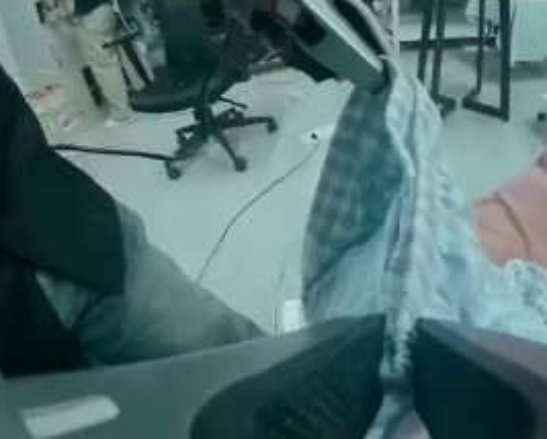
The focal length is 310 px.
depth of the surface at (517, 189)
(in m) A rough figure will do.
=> 0.51
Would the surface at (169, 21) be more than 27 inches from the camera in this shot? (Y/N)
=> Y
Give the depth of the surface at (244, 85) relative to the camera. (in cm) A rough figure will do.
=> 272
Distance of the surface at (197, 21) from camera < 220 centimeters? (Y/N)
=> Y
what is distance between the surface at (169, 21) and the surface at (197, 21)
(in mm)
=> 226
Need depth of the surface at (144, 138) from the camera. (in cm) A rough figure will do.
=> 233
